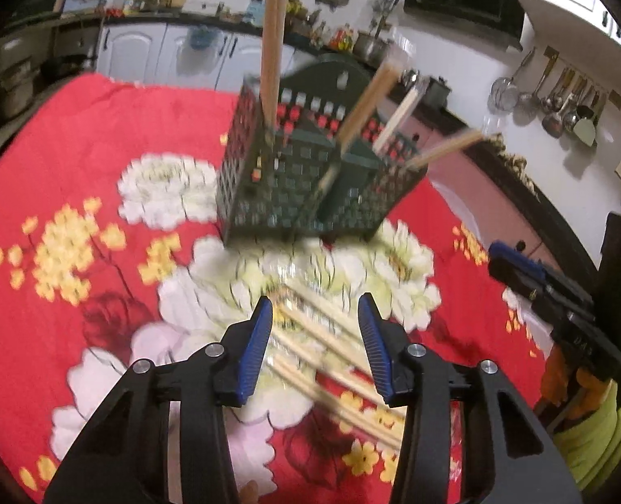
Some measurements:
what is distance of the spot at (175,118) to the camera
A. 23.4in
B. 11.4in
B
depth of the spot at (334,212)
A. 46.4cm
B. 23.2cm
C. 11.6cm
B
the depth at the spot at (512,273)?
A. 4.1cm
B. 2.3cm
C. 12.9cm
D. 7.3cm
C
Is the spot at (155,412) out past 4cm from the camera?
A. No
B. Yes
B
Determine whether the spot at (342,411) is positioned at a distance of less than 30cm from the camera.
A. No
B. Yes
B
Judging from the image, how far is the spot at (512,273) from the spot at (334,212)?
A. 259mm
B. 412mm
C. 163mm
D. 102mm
C
